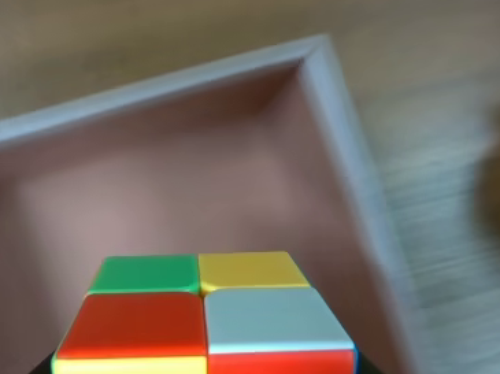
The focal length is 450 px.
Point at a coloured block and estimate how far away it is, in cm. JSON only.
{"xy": [136, 273], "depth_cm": 10.4}
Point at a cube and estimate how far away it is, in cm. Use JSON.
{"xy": [282, 352], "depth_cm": 7.2}
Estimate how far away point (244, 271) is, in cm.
10.4
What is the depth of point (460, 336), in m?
0.278
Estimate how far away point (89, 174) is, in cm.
25.5
